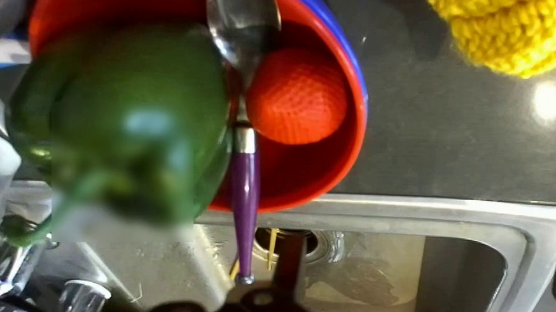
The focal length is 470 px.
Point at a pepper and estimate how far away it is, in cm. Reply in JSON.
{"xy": [119, 106], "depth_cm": 16.2}
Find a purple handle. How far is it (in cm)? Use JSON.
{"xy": [246, 159], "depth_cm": 23.0}
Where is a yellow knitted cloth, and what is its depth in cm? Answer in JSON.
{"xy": [523, 22], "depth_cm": 16.5}
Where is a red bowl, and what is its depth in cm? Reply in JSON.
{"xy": [79, 4], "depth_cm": 17.6}
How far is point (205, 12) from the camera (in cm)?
19.6
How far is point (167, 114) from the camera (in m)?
0.171
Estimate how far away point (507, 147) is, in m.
0.271
